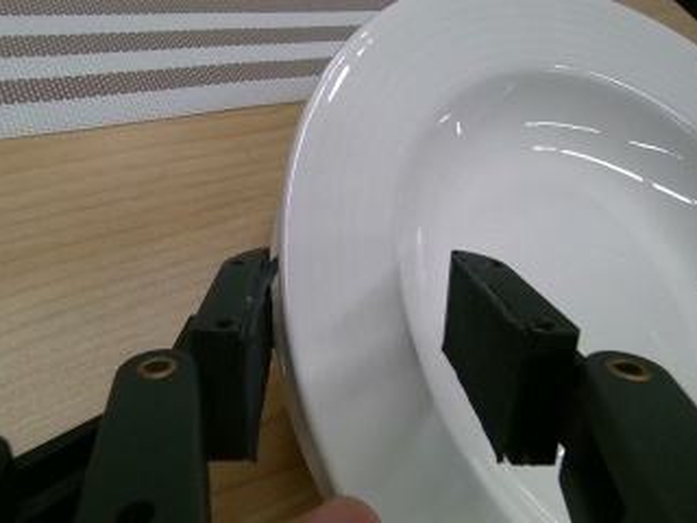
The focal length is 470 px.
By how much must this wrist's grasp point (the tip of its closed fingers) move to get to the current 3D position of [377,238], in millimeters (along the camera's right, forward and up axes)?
(4, -6, 13)

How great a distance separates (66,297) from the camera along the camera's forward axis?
129 mm

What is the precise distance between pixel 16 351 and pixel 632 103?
22.1cm

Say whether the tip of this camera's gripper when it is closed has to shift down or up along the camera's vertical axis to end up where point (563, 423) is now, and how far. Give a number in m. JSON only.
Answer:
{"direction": "down", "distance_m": 0.017}

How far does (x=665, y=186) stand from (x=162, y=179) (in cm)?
19.2

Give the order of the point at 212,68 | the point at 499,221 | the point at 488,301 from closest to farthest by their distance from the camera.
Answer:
the point at 488,301 → the point at 499,221 → the point at 212,68

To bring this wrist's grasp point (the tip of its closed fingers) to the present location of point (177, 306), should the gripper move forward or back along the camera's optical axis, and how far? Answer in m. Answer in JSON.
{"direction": "forward", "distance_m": 0.026}

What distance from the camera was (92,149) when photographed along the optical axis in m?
0.155

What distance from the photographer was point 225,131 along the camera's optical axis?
0.181 metres

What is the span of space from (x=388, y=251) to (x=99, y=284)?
87 mm

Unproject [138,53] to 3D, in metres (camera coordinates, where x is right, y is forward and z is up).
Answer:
(-0.084, 0.184, 0.083)

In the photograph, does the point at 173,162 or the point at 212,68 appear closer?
the point at 173,162

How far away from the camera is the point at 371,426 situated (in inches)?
3.49

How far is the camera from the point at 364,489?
0.273 feet

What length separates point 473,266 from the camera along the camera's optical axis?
0.303 ft

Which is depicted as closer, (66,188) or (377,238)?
(377,238)

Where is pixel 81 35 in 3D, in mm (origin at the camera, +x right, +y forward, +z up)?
(-104, 177, 88)

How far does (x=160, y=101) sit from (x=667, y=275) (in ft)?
0.679

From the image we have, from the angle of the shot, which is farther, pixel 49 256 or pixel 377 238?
pixel 49 256

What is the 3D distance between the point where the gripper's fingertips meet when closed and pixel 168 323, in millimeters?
61

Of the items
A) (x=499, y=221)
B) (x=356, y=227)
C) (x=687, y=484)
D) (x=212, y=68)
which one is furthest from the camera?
(x=212, y=68)

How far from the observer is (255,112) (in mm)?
192

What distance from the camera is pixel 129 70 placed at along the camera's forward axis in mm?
177

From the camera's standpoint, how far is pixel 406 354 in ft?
0.319

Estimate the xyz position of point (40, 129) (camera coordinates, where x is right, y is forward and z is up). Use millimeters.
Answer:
(-103, 150, 44)

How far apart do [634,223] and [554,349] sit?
0.491ft
